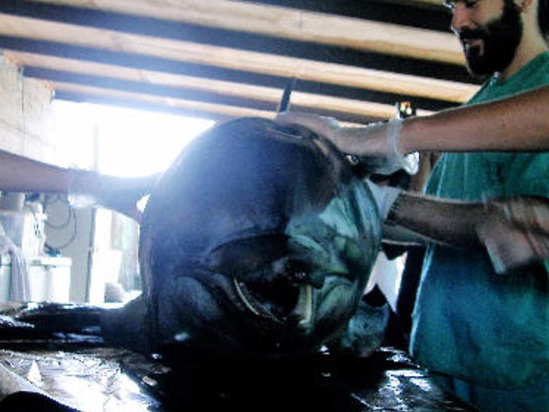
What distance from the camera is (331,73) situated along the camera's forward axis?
213 inches

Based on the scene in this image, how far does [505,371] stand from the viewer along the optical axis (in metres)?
1.48

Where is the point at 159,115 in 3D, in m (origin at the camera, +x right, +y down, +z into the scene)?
(-1.40, -1.11, 7.43)

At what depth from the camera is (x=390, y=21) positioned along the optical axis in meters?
3.85

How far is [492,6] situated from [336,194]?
0.96 m

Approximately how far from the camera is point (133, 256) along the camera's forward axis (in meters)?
12.9

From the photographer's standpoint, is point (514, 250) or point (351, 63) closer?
point (514, 250)

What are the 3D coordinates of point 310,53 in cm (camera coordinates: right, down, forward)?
(28, -118, 468)

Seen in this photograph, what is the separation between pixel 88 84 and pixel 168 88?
0.89m

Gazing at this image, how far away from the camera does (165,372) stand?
131cm

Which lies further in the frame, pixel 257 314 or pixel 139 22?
pixel 139 22

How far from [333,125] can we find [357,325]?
1.60ft

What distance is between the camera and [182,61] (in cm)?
550

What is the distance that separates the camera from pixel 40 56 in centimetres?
612

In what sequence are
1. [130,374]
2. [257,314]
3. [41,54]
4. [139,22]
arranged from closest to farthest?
1. [257,314]
2. [130,374]
3. [139,22]
4. [41,54]

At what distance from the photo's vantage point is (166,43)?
16.8 ft

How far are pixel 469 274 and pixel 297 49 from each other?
338 cm

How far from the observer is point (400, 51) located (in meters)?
4.74

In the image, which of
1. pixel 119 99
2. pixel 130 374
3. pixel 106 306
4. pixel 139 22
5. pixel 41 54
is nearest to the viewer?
pixel 130 374

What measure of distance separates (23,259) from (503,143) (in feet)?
13.5

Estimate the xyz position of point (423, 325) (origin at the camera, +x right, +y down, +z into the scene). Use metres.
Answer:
(0.42, 0.33, 1.68)

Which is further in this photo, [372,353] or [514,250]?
[372,353]

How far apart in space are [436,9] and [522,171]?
8.63 feet
